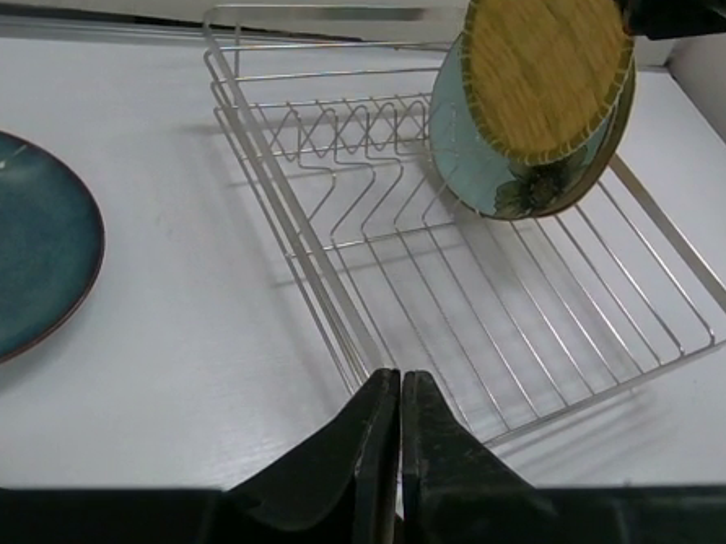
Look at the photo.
Input: Would a straight-line move of 20 cm from the gripper's fingertips be too short to reach the rack at 537,318?
(A) No
(B) Yes
Output: B
Input: From the camera's view, does the rack at 537,318 sit to the right or to the left of the round teal plate at 2,235?
(A) right
(B) left
Output: A
Input: Which way, up or down in the image, would the round teal plate at 2,235 have to slide to end up at the rack at 537,318?
(A) up
(B) down
Output: B
